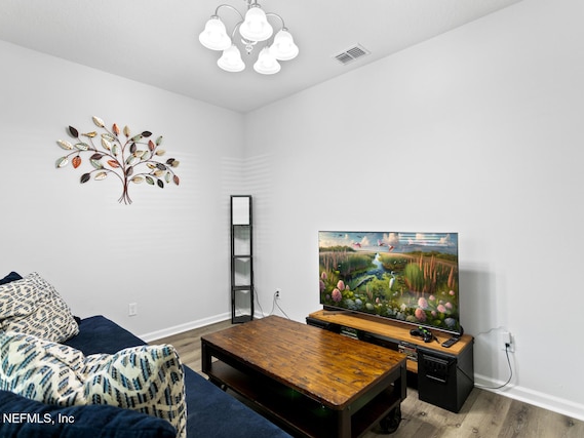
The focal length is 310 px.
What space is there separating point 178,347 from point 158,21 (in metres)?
2.79

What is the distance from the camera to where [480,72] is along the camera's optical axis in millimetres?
2261

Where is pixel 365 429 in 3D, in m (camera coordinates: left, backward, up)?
(-0.37, -1.55, -1.04)

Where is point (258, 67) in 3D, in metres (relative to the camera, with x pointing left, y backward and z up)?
(0.23, -2.12, 1.03)

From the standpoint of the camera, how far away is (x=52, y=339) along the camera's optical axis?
180 centimetres

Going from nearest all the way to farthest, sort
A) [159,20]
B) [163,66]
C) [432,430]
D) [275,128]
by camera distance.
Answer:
[432,430]
[159,20]
[163,66]
[275,128]

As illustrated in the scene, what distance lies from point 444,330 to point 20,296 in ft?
8.65

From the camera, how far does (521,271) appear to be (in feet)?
6.89

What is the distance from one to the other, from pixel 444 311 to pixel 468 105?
4.93 ft

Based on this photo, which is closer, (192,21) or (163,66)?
(192,21)

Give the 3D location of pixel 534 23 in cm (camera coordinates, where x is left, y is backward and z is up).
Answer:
(-158, -205, 128)

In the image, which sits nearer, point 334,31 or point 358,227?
point 334,31

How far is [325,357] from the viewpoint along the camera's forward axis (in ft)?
6.05

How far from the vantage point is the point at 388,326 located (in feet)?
8.00

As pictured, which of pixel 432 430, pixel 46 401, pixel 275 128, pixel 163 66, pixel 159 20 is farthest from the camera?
pixel 275 128

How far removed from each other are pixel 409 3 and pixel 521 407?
2731 millimetres

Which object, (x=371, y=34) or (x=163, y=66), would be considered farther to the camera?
(x=163, y=66)

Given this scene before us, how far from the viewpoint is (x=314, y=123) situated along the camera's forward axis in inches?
131

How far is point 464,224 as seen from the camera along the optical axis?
233 cm

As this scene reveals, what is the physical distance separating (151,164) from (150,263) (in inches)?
40.1

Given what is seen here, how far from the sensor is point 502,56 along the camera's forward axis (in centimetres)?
217

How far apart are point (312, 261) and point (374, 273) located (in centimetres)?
95

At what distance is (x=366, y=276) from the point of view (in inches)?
99.9
